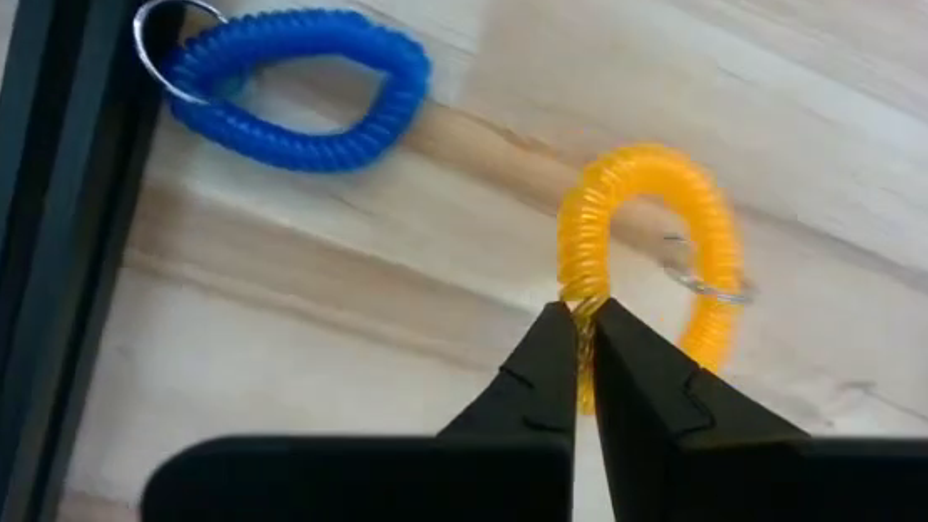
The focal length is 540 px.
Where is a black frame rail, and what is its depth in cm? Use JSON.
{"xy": [79, 97], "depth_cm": 11.2}
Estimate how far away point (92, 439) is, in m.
0.150
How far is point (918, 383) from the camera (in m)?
0.164
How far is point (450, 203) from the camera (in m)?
0.143
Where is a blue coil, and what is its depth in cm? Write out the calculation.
Position in the image: (256, 39)
Edge pixels: (186, 91), (427, 91)
Size in the image = 427 - 186 = 241 px
Physical size ~ 5.4 cm
Distance = focal length * physical size / size in the image = 540 * 5.4 / 241 = 12.1 cm
